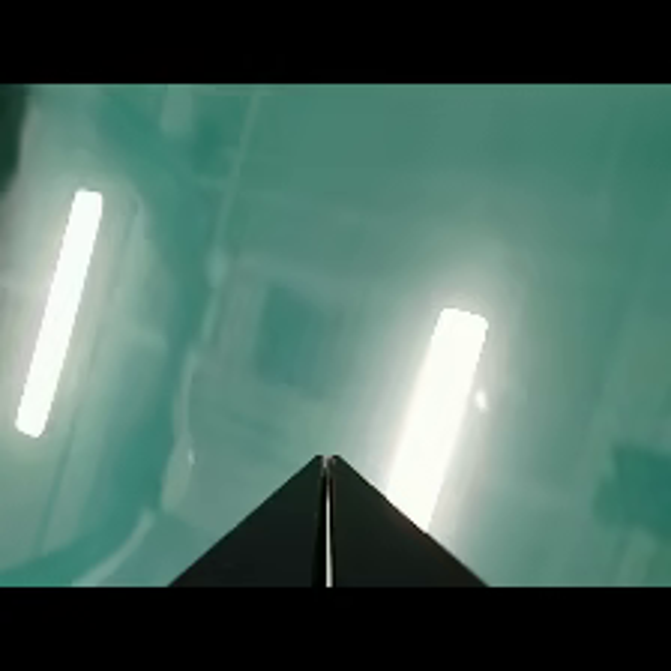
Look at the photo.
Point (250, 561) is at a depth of 0.111 m.
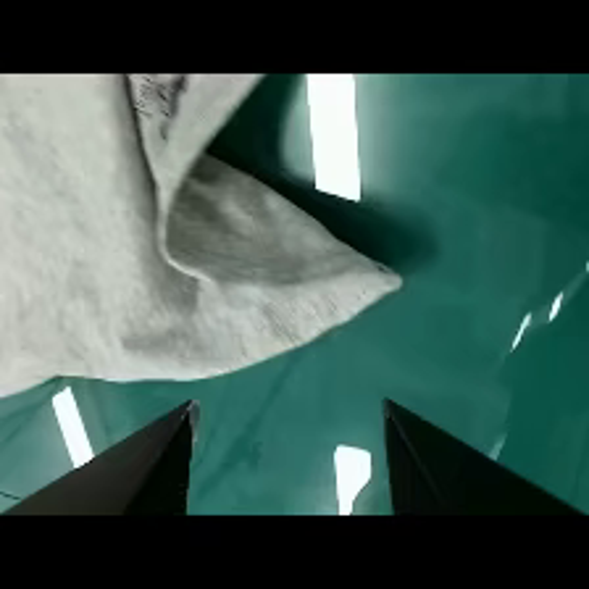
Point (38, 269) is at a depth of 0.327 m.
